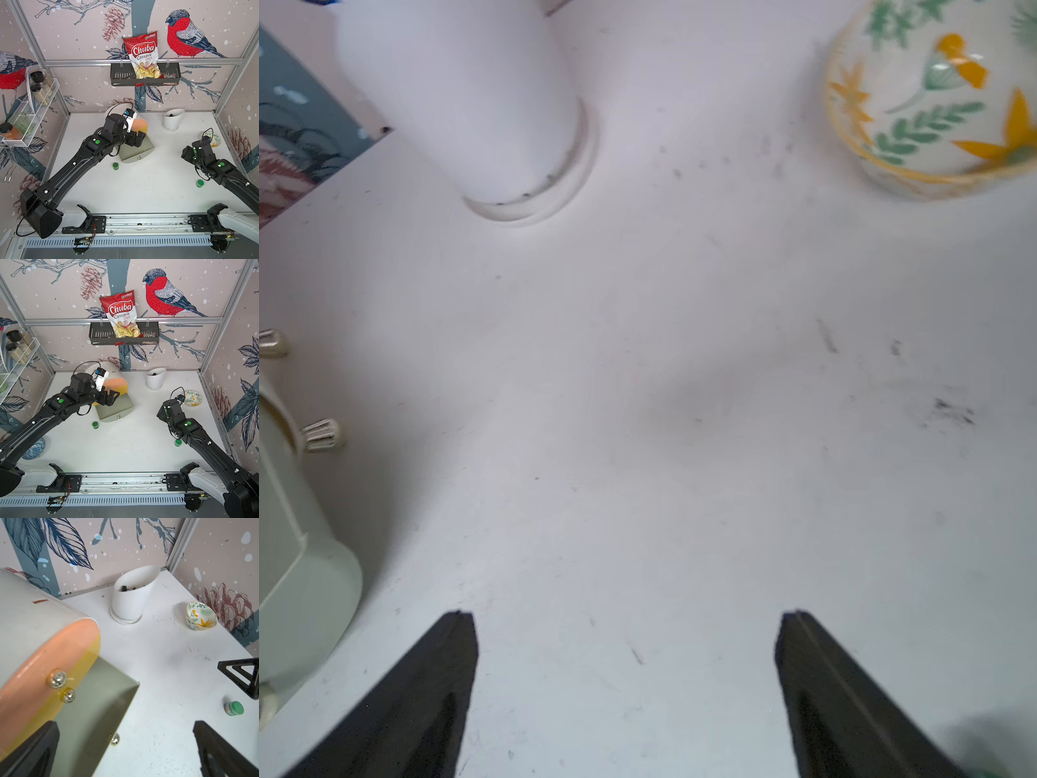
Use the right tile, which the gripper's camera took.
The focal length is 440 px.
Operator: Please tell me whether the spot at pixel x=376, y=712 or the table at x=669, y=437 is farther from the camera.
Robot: table at x=669, y=437
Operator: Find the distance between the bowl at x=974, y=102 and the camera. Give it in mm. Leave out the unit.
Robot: 246
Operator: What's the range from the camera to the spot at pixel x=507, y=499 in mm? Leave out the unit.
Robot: 282
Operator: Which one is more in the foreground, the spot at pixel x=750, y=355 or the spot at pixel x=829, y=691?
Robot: spot at pixel x=829, y=691
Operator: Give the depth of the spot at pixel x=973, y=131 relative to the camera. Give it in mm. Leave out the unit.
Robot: 244
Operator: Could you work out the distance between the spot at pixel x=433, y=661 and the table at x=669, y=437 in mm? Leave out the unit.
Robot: 193
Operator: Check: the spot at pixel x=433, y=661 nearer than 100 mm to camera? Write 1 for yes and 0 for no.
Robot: 1
